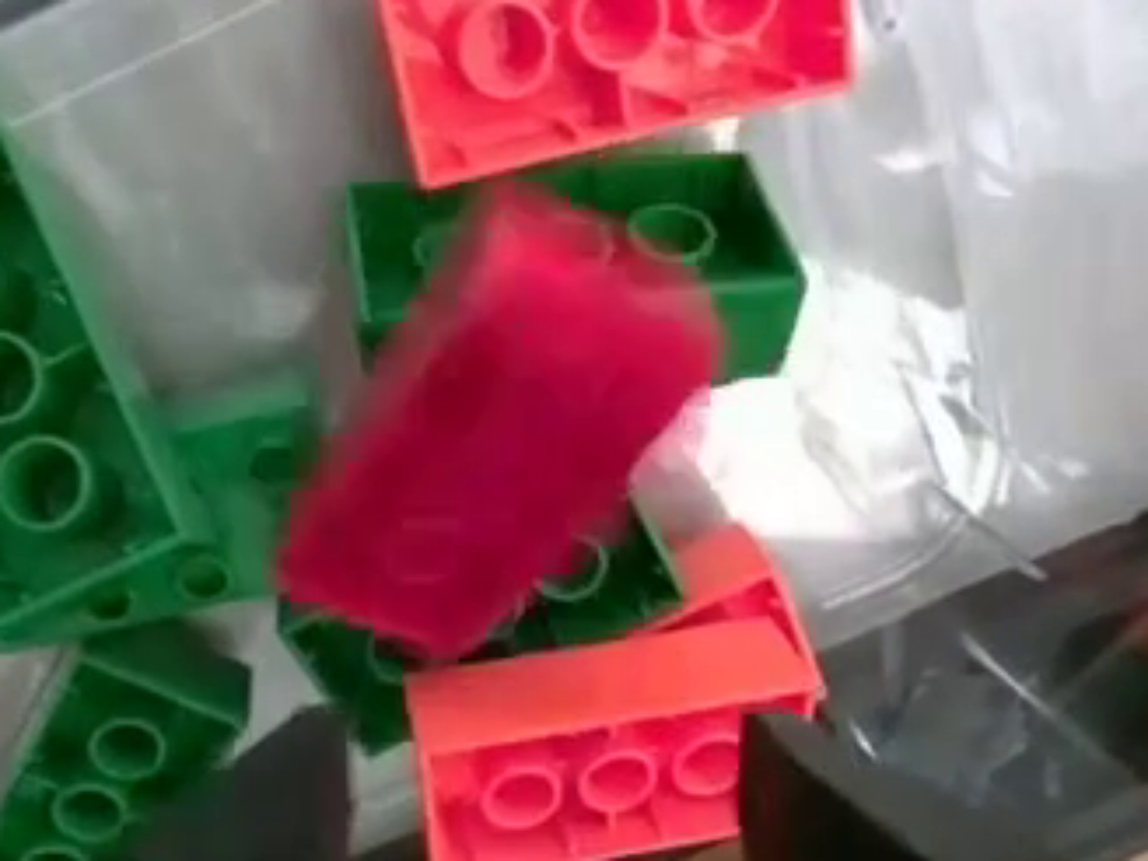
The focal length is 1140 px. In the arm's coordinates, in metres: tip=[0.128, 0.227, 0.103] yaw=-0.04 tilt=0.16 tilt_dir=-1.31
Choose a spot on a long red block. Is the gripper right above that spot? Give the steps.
Long red block: pixel (495, 425)
Spot straight below the gripper: (489, 364)
Offset right in the picture ~ -0.005 m
Offset up in the picture ~ 0.021 m (measured in the arm's xy plane; from this camera angle, the point appears below the landing spot)
Picture right, in the arm's axes = (cos(yaw), sin(yaw)) = (cos(-0.04), sin(-0.04)) = (0.999, -0.040)
Picture up, in the arm's axes = (-sin(yaw), cos(yaw)) = (0.040, 0.999)
Move = offset right * picture right + offset up * picture up = -0.005 * (0.999, -0.040) + 0.021 * (0.040, 0.999) = (-0.004, 0.021) m
New position = tip + move = (0.128, 0.227) + (-0.004, 0.021) = (0.124, 0.248) m
Length of the move = sqrt((-0.004)**2 + 0.021**2) = 0.021 m
Lined up (within 0.02 m)? 0.021 >= 0.02, so no
